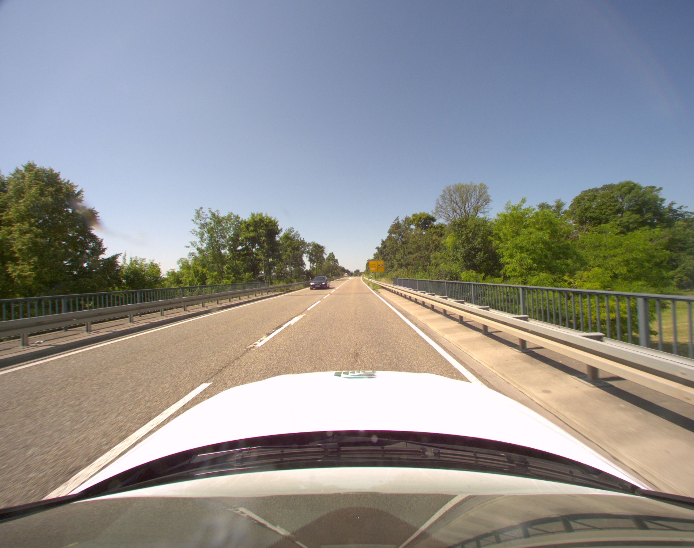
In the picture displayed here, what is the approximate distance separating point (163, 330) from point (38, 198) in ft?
54.1

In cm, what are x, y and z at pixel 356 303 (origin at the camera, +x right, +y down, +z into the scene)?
(25, 157, 1339)

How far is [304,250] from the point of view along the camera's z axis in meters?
72.8

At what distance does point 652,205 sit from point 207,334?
77.1m

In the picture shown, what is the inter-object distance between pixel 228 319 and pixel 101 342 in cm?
323

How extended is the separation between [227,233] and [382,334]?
42.7m

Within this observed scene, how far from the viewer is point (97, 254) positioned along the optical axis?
18.5 metres

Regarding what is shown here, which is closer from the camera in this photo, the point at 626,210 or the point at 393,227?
the point at 393,227

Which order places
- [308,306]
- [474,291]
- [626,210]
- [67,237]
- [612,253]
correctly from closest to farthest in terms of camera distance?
[474,291] < [308,306] < [67,237] < [612,253] < [626,210]

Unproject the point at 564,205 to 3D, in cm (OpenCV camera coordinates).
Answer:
(6065, -1887, 7404)

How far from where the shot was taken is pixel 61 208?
16.9 m

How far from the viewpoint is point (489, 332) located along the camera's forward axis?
5.73m

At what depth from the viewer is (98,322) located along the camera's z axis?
8435 millimetres

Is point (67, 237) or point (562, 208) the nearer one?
point (67, 237)

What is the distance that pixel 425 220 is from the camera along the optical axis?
4862 cm

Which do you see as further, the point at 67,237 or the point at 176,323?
the point at 67,237

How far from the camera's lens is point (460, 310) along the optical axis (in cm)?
642

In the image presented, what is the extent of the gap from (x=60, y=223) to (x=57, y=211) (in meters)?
2.25

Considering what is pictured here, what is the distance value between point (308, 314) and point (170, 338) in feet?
14.5

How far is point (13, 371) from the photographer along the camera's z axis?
4.28 metres

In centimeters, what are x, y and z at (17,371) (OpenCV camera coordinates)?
(-552, 161, 428)

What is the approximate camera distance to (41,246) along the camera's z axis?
14.2 m

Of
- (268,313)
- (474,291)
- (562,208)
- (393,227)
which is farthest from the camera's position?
(562,208)
